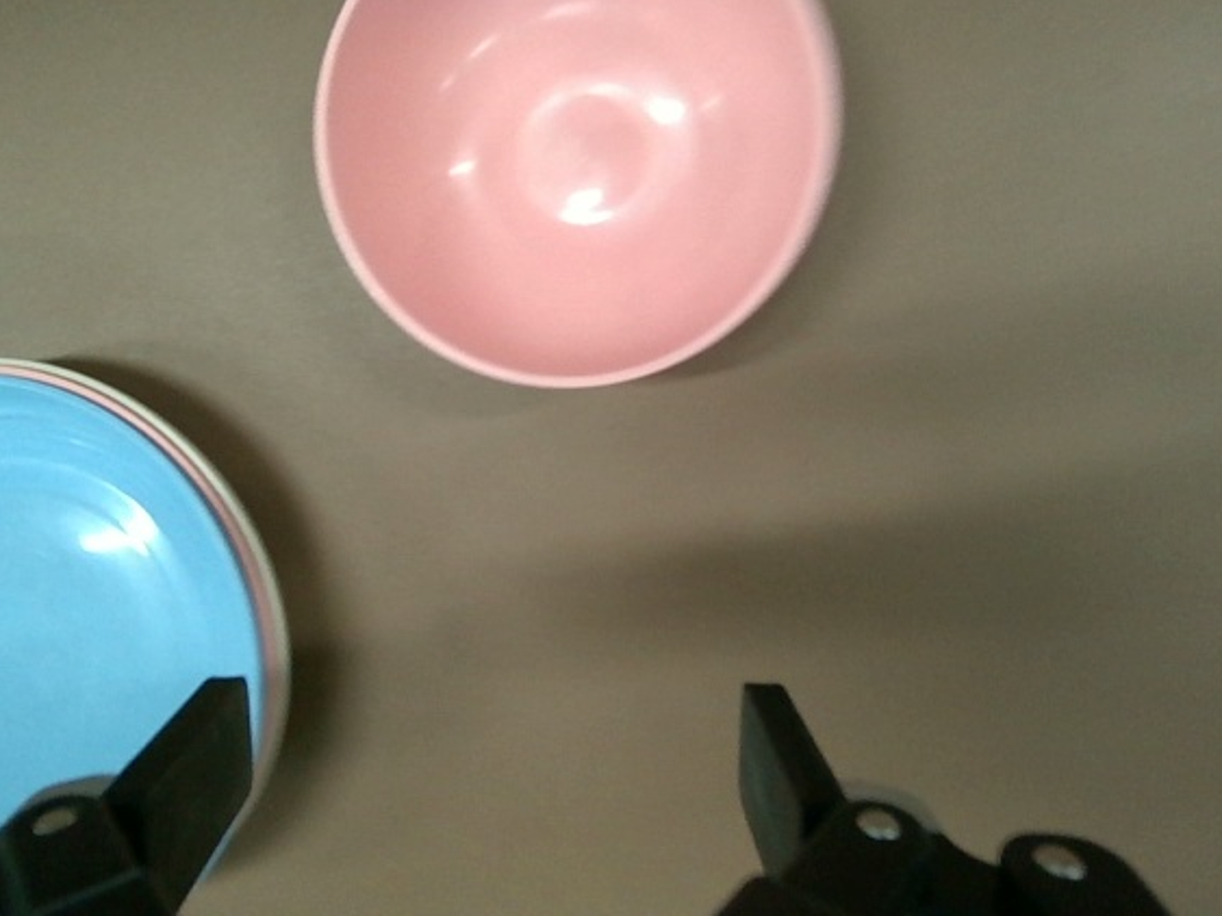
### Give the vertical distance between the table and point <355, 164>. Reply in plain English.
Measured up from the table, point <355, 164> is at 3.9 centimetres.

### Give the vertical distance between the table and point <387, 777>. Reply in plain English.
Point <387, 777> is 0.0 centimetres above the table.

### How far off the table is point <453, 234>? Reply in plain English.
Relative to the table, the height of point <453, 234> is 2.3 centimetres.

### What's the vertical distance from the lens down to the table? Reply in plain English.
The lens's height over the table is 27.3 centimetres.

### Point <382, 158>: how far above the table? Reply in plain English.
Relative to the table, the height of point <382, 158> is 3.2 centimetres.

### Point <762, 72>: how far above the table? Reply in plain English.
Measured up from the table, point <762, 72> is at 3.2 centimetres.

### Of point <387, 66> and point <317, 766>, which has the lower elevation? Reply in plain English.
The one that's lower is point <317, 766>.

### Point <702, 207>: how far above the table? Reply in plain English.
Relative to the table, the height of point <702, 207> is 1.8 centimetres.

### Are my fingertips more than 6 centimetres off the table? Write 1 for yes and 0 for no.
1

